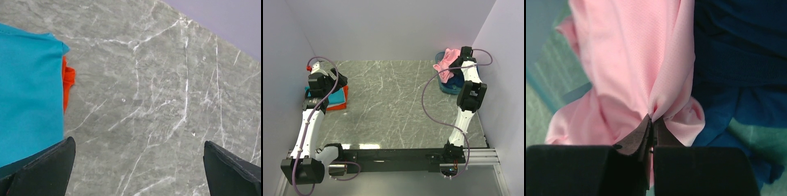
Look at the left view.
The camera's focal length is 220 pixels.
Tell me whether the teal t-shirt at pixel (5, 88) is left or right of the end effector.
Left, judging by the image.
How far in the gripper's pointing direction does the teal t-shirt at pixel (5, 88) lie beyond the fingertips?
Estimated 0.108 metres.
